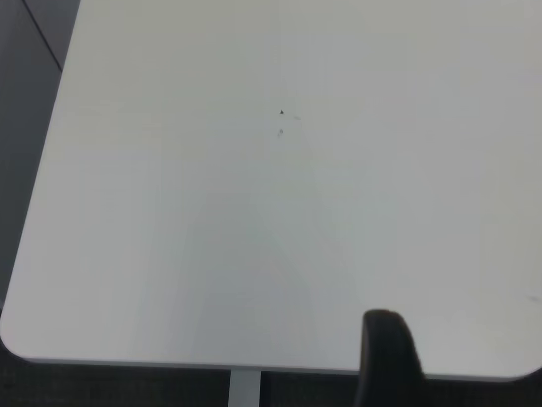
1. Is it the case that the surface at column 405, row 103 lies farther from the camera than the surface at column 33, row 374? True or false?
false
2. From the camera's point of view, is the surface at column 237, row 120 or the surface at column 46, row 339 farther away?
the surface at column 237, row 120
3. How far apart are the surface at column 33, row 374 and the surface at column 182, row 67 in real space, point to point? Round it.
107 cm
